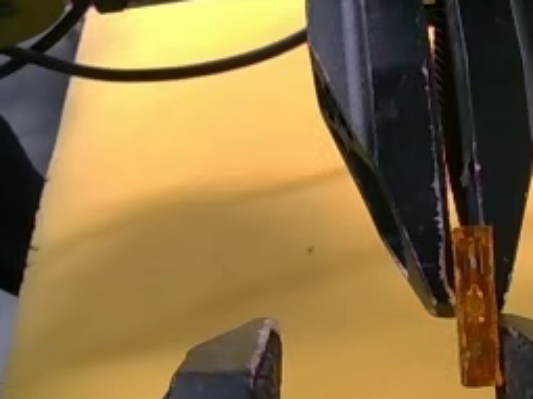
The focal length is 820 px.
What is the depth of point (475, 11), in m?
0.112
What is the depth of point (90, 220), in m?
0.377
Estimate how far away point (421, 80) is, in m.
0.105
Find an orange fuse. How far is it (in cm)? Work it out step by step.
Position in the image: (475, 280)
Edges: (471, 226), (482, 384)
Apparent size = sqrt((482 - 471)**2 + (384 - 226)**2) = 158 px
Physical size ~ 2.0 cm
Distance = focal length * physical size / apparent size = 820 * 2.0 / 158 = 10.4 cm
